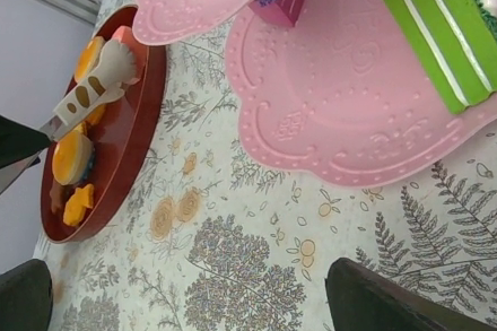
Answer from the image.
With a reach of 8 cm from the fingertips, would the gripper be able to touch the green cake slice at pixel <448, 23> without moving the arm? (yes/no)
No.

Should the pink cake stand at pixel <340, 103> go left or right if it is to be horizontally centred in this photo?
left

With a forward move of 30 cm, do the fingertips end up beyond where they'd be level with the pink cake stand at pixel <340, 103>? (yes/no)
Yes.

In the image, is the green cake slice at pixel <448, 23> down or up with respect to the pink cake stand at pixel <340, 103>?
up

